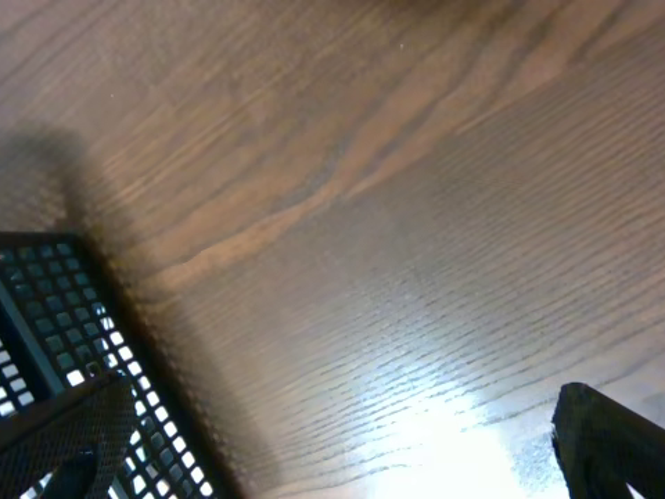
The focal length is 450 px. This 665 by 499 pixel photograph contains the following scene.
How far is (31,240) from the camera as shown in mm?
296

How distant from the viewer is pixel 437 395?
281 mm

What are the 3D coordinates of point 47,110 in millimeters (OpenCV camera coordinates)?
(-211, -103, 334)

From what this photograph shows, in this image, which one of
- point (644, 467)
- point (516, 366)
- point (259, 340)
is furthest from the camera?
point (259, 340)

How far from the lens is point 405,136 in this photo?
0.866 feet

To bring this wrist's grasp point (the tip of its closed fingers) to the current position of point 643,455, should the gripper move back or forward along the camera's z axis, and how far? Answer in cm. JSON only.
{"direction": "back", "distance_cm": 2.7}

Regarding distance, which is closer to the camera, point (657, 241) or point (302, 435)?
point (657, 241)

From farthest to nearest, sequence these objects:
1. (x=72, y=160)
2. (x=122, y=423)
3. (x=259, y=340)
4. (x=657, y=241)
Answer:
(x=72, y=160), (x=259, y=340), (x=657, y=241), (x=122, y=423)

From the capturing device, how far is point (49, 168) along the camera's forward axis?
34.2cm

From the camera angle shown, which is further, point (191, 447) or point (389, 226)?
point (191, 447)

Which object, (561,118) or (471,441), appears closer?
(561,118)

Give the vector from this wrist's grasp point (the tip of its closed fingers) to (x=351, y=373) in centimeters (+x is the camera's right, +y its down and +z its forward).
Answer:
(1.1, 4.7, 20.1)

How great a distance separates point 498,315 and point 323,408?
131mm

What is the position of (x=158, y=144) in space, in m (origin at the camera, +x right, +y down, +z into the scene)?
(-0.120, -0.072, 0.312)

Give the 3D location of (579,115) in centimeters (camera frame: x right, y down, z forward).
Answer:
(13.3, -7.2, 23.6)

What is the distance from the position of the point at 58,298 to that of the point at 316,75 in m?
0.216

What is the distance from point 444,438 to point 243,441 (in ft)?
0.472

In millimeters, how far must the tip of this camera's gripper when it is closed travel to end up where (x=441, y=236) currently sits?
188

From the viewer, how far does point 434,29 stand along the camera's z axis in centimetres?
25.1

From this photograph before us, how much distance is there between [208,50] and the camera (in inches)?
11.48

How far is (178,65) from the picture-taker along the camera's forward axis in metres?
0.299

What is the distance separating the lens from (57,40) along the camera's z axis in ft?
1.061

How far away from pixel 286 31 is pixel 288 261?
14.4cm

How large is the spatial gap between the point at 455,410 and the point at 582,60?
213 mm

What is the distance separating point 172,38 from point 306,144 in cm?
11.8

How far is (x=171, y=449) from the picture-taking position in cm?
30.3

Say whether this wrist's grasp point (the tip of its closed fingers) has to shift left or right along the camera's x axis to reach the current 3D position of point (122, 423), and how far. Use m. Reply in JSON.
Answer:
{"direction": "left", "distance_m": 0.046}
